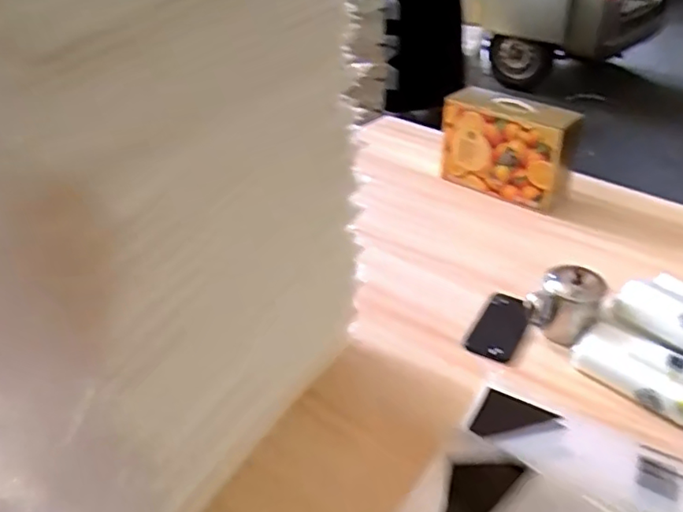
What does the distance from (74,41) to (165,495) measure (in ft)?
1.253

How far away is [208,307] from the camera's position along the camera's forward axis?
508 millimetres

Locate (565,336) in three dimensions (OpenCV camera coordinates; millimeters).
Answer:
(332, 120, 835)

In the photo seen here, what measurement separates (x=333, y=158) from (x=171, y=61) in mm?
273

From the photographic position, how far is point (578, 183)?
3.628ft

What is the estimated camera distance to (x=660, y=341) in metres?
0.759

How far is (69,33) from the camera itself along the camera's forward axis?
297mm

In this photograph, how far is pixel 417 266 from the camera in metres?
1.011

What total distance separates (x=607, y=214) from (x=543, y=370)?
45.0 cm

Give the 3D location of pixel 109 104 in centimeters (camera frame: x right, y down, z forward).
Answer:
(-12.3, -8.1, 32.6)

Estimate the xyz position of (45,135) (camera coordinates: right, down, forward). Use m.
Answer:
(-0.143, -0.059, 0.300)

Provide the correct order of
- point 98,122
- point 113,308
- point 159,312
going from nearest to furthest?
point 98,122, point 113,308, point 159,312

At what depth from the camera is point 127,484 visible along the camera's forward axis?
47.0cm

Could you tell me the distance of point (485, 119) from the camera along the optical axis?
3.617 ft

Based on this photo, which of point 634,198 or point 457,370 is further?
point 634,198

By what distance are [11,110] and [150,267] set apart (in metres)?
0.146

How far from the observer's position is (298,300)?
2.126 ft

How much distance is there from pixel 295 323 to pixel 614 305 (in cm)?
47.3

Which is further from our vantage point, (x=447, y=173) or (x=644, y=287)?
(x=447, y=173)

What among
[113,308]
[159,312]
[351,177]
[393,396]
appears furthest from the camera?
[393,396]

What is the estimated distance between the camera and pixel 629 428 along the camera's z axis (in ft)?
2.310

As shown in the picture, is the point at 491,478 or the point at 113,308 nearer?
the point at 113,308

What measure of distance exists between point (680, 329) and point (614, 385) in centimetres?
11.9
